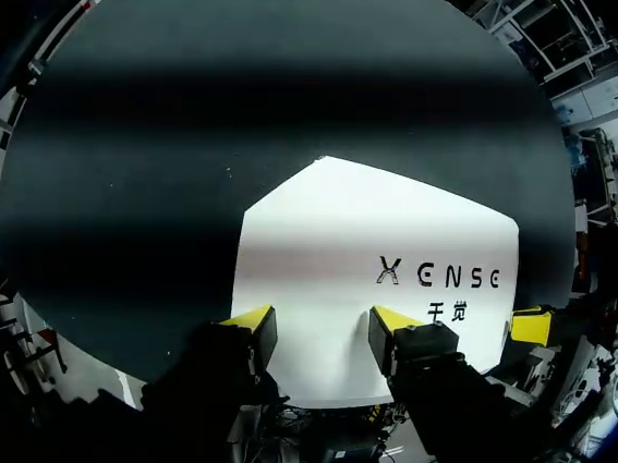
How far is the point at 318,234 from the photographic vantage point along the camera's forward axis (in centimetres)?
12.0

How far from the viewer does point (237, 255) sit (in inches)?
5.75

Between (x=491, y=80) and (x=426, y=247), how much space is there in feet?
1.125

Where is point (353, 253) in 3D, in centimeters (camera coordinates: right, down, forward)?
(2.4, 1.2, 12.1)

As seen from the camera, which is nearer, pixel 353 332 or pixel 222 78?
pixel 353 332

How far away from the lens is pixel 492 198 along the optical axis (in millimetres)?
193

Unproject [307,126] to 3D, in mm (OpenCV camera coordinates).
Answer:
(-2, -78, 159)

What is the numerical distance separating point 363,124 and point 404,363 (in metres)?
0.168

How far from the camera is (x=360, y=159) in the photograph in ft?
0.542

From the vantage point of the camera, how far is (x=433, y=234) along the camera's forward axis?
5.19 inches

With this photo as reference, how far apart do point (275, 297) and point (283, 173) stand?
3.30 inches

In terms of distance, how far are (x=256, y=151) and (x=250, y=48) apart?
0.110 metres

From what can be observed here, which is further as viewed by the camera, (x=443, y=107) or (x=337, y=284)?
(x=443, y=107)

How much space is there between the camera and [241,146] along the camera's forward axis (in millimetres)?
150

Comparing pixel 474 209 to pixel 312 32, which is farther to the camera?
pixel 312 32

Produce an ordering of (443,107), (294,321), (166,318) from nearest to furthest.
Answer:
(294,321) → (166,318) → (443,107)

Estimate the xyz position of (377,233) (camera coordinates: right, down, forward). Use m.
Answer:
(0.038, 0.001, 0.125)

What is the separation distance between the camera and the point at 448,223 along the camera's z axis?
5.32 inches

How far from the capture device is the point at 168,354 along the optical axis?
13.3 cm

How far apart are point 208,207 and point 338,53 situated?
179 millimetres

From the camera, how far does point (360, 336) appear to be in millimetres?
117

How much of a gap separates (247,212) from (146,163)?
0.305 ft

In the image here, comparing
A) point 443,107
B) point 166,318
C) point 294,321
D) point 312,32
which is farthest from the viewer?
point 443,107
